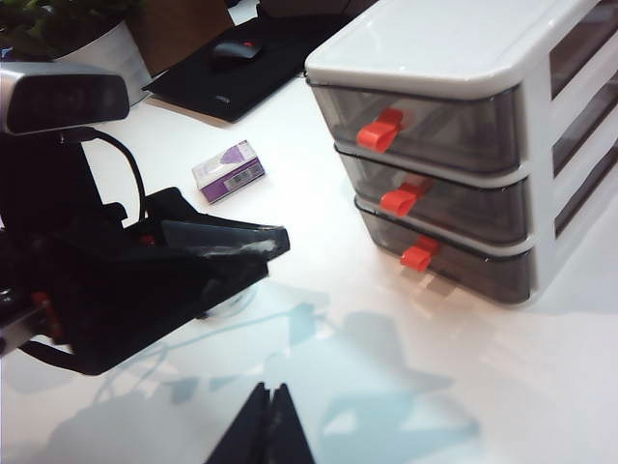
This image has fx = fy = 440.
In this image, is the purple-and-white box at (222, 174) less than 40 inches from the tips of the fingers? Yes.
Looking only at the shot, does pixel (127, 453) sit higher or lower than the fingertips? Lower.
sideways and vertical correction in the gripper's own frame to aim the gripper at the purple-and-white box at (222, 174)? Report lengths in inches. 4.0 inches left and 4.7 inches down.
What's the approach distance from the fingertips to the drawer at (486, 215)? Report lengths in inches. 5.7 inches.
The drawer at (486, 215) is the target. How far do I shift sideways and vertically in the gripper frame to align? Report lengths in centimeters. 9.8 centimeters right and 3.5 centimeters down.
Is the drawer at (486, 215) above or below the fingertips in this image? Above.
